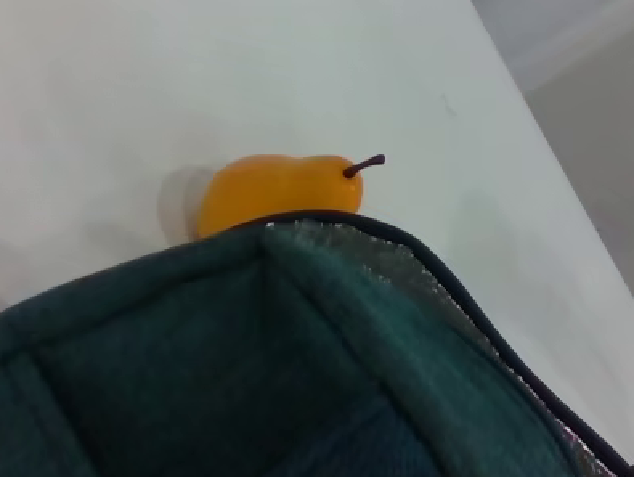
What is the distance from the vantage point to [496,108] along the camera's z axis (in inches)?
32.30

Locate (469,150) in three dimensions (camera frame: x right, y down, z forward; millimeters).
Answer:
(115, -67, 742)

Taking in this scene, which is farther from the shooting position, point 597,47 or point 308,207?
point 597,47

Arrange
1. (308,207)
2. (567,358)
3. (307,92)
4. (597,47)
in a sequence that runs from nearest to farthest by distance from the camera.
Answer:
(308,207) < (307,92) < (567,358) < (597,47)

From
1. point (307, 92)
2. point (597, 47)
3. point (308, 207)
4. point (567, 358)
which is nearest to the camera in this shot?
point (308, 207)

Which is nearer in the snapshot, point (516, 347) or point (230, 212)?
point (230, 212)

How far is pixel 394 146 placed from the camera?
0.652 meters

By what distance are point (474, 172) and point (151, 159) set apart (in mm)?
333

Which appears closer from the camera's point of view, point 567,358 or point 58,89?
point 58,89

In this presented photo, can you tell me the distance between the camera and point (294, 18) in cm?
62.2

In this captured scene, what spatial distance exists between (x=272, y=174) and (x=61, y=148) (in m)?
0.092

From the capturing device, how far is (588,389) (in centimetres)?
72.1

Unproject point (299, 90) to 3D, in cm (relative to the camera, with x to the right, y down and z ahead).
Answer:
(-1.1, -9.0, 59.0)

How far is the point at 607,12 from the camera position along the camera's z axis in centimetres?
130.0

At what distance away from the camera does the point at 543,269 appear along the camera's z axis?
0.750 m

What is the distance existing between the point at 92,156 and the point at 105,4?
9.5cm

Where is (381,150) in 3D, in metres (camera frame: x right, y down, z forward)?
(0.042, -0.058, 0.636)

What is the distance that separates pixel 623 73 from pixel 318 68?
3.232ft

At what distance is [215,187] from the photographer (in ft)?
1.462

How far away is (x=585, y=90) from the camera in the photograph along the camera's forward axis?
1.514m

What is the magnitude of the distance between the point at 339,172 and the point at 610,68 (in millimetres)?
1176

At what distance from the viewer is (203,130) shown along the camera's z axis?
501 mm
